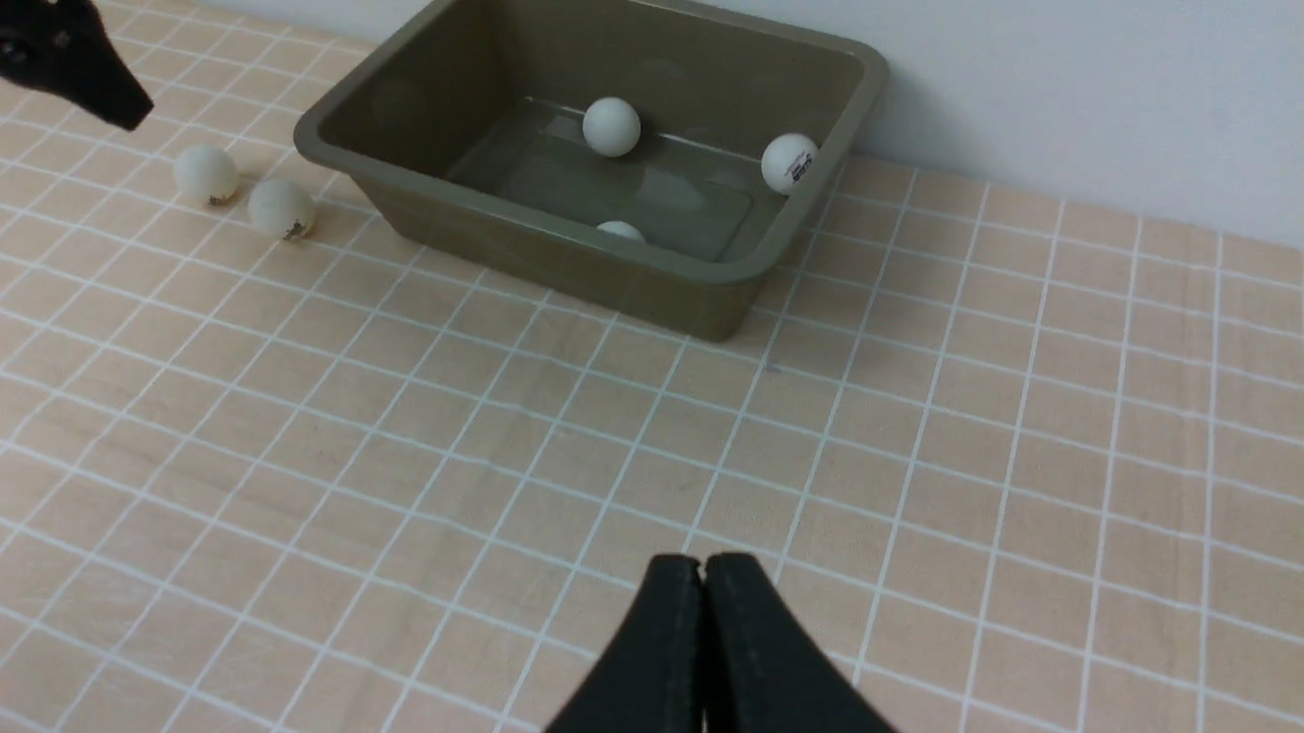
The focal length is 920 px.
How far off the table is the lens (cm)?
Approximately 41.9 centimeters

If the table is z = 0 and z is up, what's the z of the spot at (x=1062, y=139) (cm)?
Approximately 4.1 centimeters

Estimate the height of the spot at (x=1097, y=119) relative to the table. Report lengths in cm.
Approximately 6.0 centimeters

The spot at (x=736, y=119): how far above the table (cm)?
Approximately 2.6 centimeters

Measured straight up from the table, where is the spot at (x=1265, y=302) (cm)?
Approximately 0.0 centimeters

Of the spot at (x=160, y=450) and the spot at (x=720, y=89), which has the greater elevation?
The spot at (x=720, y=89)

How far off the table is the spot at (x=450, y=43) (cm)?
Approximately 7.9 centimeters

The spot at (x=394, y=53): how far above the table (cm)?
Approximately 9.8 centimeters

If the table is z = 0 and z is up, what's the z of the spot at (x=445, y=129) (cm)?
Approximately 3.4 centimeters

